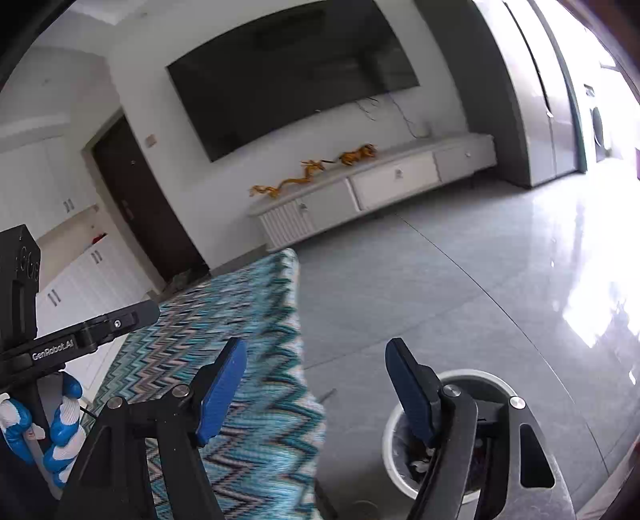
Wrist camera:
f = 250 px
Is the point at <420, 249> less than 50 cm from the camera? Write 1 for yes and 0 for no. 0
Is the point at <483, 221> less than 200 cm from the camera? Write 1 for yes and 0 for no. 1
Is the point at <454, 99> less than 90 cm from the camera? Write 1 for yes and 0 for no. 0
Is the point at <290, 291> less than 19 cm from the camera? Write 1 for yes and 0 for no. 0
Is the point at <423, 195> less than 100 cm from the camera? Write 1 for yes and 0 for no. 0
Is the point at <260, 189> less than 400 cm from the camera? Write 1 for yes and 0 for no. 1
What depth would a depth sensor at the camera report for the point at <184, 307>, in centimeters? 55.0 cm
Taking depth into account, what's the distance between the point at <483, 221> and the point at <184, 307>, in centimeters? 144.2 cm
